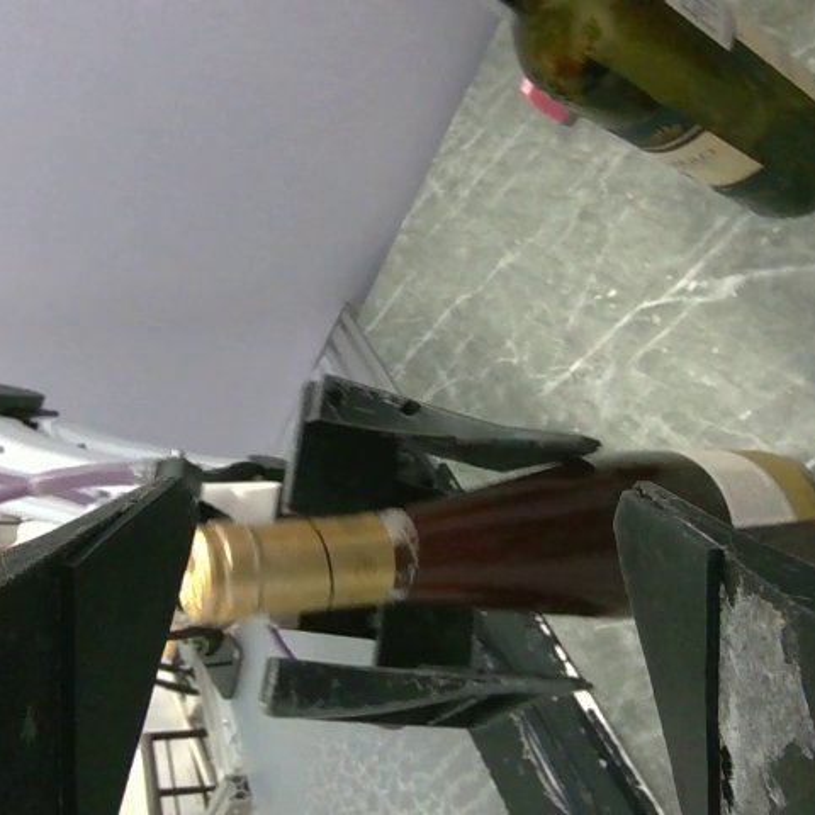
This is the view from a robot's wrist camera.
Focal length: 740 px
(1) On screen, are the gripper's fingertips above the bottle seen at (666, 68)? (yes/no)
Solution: No.
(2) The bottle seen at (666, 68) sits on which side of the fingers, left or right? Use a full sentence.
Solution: Relative to my fingers, the bottle seen at (666, 68) is on my right.
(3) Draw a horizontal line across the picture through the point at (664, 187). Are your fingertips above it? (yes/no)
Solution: No.
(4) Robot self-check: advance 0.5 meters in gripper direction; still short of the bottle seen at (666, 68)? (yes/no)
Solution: no
